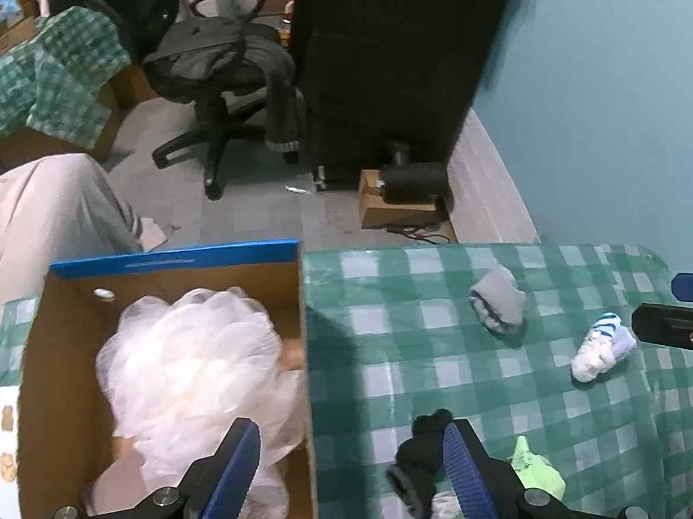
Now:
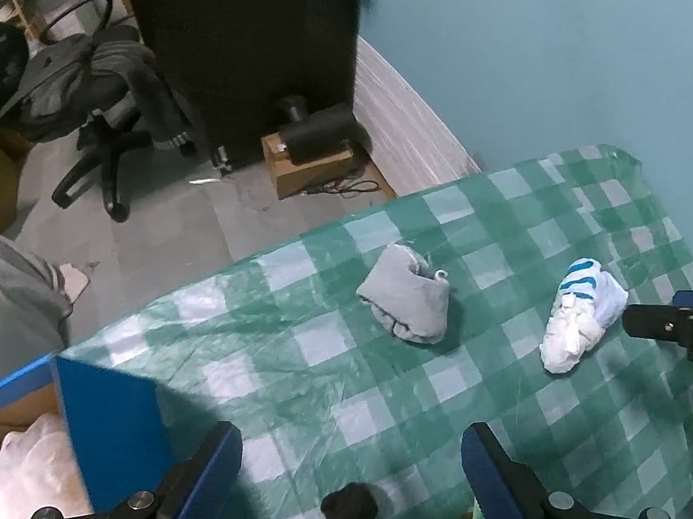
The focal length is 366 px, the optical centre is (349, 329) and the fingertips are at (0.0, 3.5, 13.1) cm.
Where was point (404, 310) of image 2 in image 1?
[501, 305]
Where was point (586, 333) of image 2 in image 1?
[604, 357]
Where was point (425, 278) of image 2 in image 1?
[518, 290]
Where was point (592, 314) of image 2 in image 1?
[610, 347]
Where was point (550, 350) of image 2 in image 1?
[578, 362]
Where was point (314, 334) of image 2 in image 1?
[432, 309]
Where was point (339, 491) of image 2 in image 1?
[428, 416]
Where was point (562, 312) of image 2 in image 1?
[590, 341]
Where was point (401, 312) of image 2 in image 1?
[499, 305]
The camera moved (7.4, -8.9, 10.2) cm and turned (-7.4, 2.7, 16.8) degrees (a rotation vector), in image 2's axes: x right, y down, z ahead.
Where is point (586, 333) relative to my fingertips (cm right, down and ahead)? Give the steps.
In image 1: (604, 357)
Lens distortion: too large to triangulate
Estimated depth ≈ 21.9 cm
Right of the camera ≈ 16.7 cm
Down from the camera ≈ 0.2 cm
From the fingertips = (right, down, depth) - fingertips = (16.7, 0.2, 21.9) - (0.0, 3.5, 13.1) = (16.7, -3.3, 8.8) cm
Between the fingers? no
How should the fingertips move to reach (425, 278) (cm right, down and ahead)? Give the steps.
In image 1: (518, 290)
Lens distortion: too large to triangulate
Estimated depth ≈ 21.3 cm
Right of the camera = (x - centre x) × depth / focal length = (425 - 349) × 21.3 / 366 = 4.4 cm
Down from the camera = (y - centre y) × depth / focal length = (278 - 329) × 21.3 / 366 = -3.0 cm
From the fingertips = (right, down, depth) - fingertips = (4.4, -3.0, 21.3) - (0.0, 3.5, 13.1) = (4.4, -6.5, 8.2) cm
Between the fingers? no
